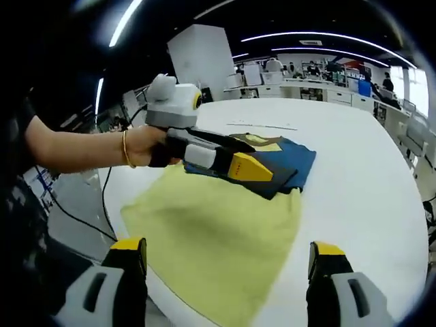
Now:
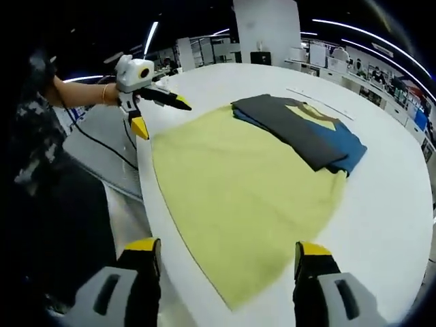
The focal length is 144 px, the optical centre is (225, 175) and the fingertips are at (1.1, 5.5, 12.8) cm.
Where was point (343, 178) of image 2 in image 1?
[297, 195]
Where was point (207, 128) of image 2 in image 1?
[166, 190]
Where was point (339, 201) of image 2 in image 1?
[299, 220]
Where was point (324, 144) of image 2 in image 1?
[273, 169]
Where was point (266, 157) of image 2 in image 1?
[222, 203]
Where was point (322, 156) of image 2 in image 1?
[273, 182]
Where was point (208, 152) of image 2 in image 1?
[172, 214]
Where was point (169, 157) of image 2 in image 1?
[142, 227]
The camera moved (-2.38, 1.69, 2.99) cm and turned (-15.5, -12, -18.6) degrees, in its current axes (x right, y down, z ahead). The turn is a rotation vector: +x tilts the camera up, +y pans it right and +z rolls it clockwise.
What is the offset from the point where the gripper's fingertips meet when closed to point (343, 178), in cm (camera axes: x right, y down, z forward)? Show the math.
Same point in image 1: (297, 195)
Lens distortion: too large to triangulate
Depth by eye ≈ 16.5 cm
Right of the camera ≈ 17.9 cm
Down from the camera ≈ 0.4 cm
From the fingertips = (right, down, depth) - fingertips = (17.9, 0.4, 16.5) - (1.1, 5.5, 12.8) = (16.8, -5.1, 3.7) cm
If I closed now, would that point be between the fingertips? no
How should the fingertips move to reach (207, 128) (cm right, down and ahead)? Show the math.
Same point in image 1: (166, 190)
Lens distortion: small
Corrected for the turn = (166, 190) rotated by (15.5, 12, 18.6) degrees = (202, 137)
Parallax in y = 137 - 128 = 9 px, too small to triangulate
Depth by eye ≈ 31.2 cm
Right of the camera ≈ -4.0 cm
Down from the camera ≈ -10.6 cm
From the fingertips = (right, down, depth) - fingertips = (-4.0, -10.6, 31.2) - (1.1, 5.5, 12.8) = (-5.1, -16.1, 18.4) cm
If I closed now, would that point be between the fingertips? no
